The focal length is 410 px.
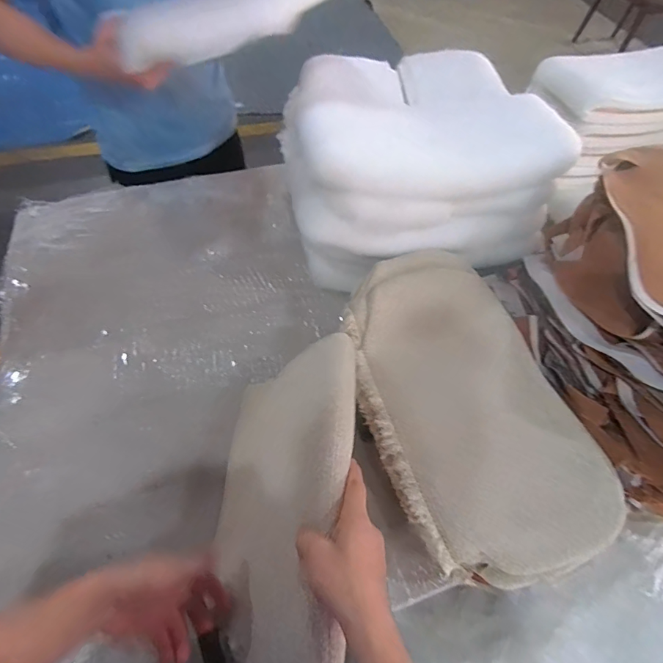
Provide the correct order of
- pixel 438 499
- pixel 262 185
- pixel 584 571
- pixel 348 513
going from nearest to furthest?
pixel 348 513 → pixel 438 499 → pixel 584 571 → pixel 262 185

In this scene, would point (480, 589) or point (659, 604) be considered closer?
point (659, 604)

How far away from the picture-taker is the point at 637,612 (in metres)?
0.58

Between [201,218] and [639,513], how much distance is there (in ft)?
3.38

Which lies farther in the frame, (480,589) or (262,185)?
(262,185)

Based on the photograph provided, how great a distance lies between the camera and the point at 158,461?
2.172ft

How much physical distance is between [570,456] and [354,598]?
382 millimetres

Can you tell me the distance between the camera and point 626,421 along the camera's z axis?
58.9 cm

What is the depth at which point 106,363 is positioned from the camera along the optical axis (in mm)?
754

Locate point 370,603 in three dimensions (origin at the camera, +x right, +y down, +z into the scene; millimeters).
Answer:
(34, 243, 366)

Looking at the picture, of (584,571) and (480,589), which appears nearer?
(584,571)

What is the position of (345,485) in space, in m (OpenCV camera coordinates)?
(0.016, 0.174, 0.464)

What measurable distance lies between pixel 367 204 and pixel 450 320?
236mm

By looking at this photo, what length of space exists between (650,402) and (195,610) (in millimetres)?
649

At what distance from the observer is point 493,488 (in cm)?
56.4

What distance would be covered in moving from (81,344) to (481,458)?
72.9 cm

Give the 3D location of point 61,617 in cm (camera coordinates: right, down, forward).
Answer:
(-25.5, 27.0, 38.6)

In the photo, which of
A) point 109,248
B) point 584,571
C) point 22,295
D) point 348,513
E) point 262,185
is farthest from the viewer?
point 262,185

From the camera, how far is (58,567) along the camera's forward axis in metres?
0.56

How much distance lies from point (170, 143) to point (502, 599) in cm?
118.8

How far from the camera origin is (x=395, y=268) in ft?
2.31

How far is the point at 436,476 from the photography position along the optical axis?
58.0 centimetres

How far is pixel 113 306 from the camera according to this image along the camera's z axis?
82.2 centimetres
